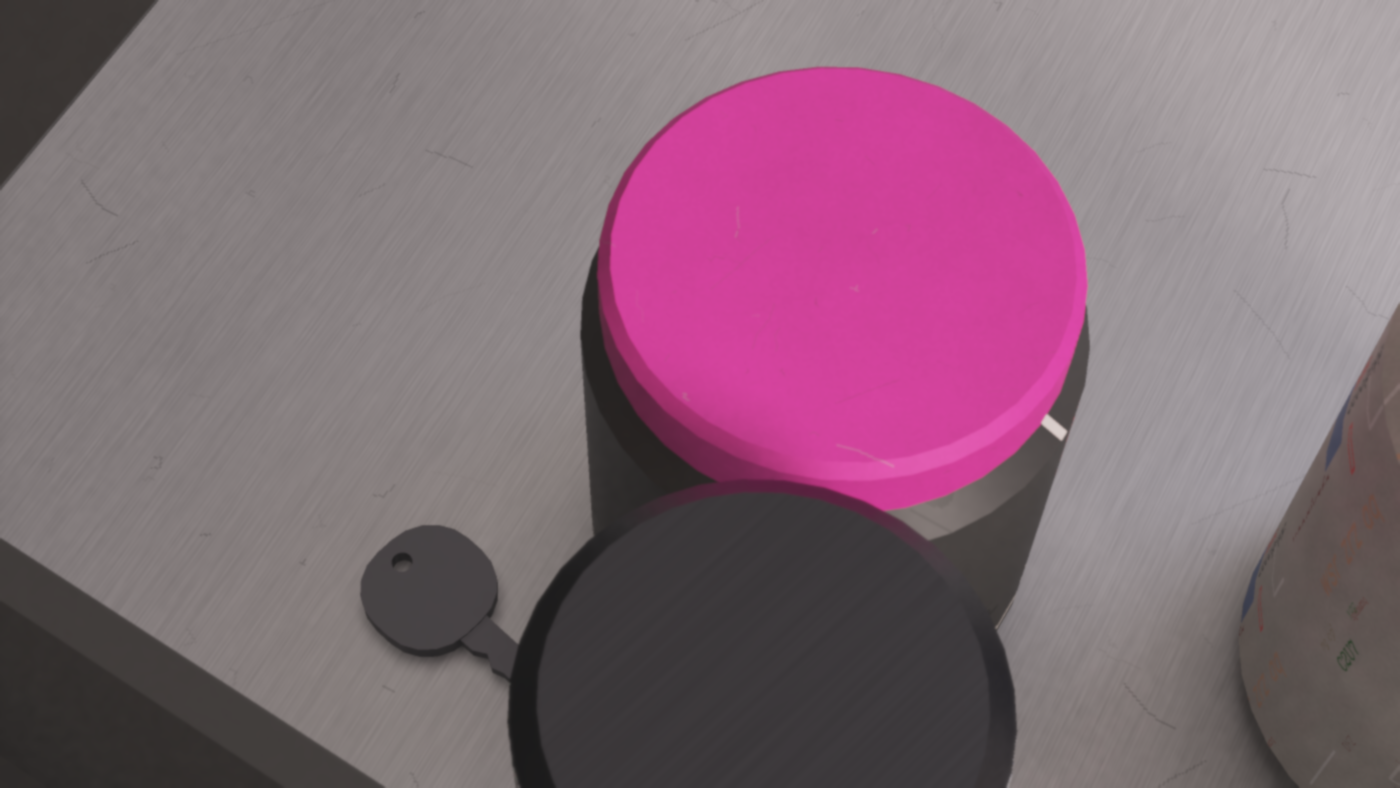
(1) Determine the additional camera distance of the key at (x=437, y=597) over the jar at (x=841, y=312). Give it in meters. Round it.
Solution: around 0.08 metres
(2) What depth would a depth sensor at the camera report for pixel (x=264, y=729)? Give it in meters. Round it.
Solution: around 0.29 metres
(3) Is pixel (x=713, y=579) more in the foreground than pixel (x=337, y=465)?
Solution: yes
(4) Okay, pixel (x=1090, y=67) versus pixel (x=718, y=266): which one's closer to the camera?
Solution: pixel (x=718, y=266)
(5) Is pixel (x=591, y=350) less than 0.2 metres from the camera?
Solution: no
(6) I want to know how far the jar at (x=841, y=312) is from the key at (x=437, y=597). Give it in meters. Round it.
Solution: around 0.12 metres
